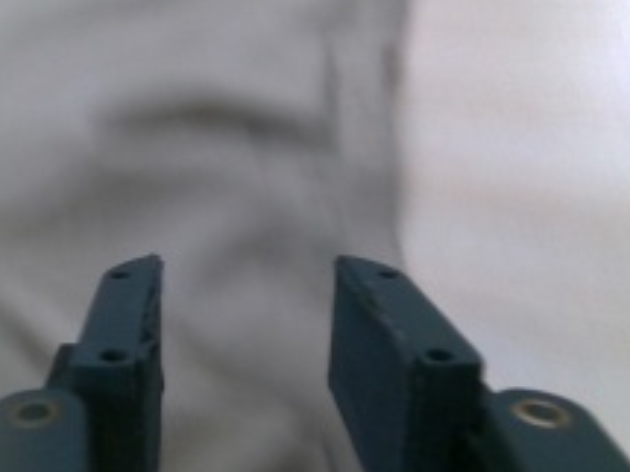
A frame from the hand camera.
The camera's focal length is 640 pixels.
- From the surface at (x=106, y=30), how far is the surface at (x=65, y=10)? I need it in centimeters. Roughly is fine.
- 3 centimeters
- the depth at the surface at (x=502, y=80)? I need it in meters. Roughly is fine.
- 0.20 meters
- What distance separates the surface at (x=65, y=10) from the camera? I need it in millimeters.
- 249 millimeters
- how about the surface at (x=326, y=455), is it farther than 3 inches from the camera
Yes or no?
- Yes
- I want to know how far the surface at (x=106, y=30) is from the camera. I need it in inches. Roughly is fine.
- 9 inches
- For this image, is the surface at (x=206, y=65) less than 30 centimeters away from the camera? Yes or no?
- Yes
